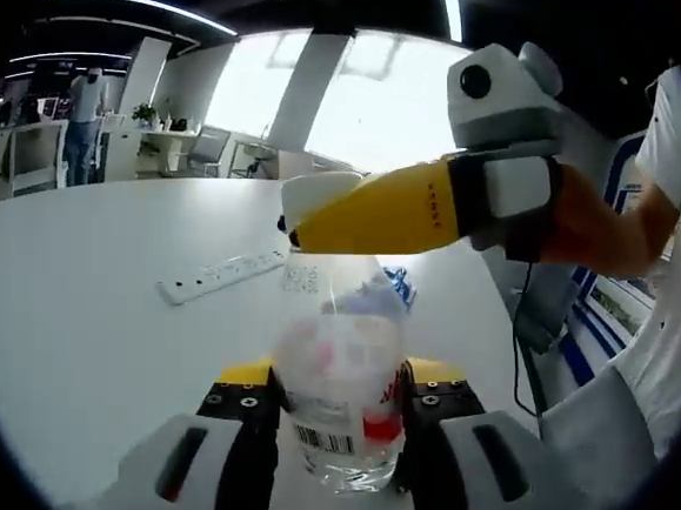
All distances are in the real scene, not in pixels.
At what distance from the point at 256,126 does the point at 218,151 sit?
1.18 metres

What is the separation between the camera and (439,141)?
2.13m

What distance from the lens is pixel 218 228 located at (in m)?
0.51

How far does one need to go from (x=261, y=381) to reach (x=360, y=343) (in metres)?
0.04

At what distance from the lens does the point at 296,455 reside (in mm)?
164

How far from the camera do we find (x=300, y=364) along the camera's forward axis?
0.09m

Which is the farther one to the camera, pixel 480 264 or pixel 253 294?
pixel 480 264

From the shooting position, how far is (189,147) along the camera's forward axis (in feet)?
6.99

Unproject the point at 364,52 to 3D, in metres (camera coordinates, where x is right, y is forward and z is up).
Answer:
(0.279, 2.206, 2.404)

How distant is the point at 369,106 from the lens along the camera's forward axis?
2354 mm

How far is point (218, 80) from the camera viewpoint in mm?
3162

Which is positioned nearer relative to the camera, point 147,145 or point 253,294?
point 253,294

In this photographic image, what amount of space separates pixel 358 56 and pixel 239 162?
1974mm

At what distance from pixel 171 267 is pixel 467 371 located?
0.51 meters

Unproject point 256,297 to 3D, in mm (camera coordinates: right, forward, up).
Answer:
(-125, 353, -64)

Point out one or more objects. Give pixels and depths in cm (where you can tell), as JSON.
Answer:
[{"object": "clear plastic bottle", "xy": [344, 402]}, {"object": "white table", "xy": [87, 326]}, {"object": "white power strip", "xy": [220, 274], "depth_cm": 36.6}]

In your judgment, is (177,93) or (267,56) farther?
(177,93)

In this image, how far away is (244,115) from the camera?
309.3cm
